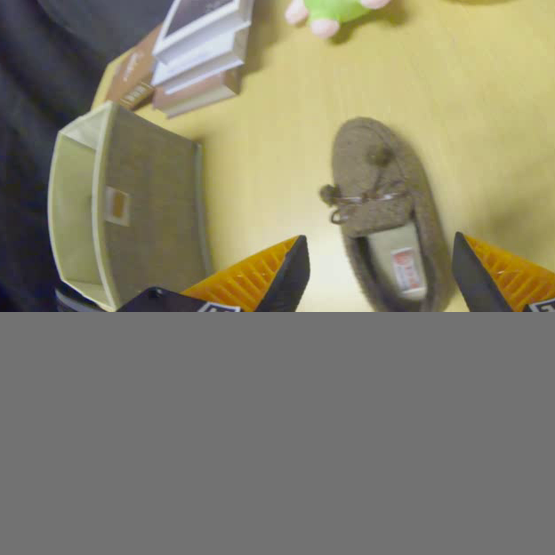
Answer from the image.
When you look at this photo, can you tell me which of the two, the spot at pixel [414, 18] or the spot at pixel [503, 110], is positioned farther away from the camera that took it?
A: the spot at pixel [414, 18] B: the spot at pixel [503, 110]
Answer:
A: the spot at pixel [414, 18]
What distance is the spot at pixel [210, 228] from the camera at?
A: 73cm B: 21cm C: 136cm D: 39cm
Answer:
D: 39cm
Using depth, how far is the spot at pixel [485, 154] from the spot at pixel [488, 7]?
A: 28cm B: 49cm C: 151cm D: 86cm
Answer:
A: 28cm
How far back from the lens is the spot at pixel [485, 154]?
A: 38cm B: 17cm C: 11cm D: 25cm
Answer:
D: 25cm
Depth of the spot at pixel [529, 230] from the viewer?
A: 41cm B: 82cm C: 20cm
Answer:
C: 20cm
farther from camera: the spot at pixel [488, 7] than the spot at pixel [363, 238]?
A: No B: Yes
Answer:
B: Yes
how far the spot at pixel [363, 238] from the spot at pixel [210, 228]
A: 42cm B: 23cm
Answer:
B: 23cm
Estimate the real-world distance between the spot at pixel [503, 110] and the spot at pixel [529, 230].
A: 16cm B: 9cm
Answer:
A: 16cm
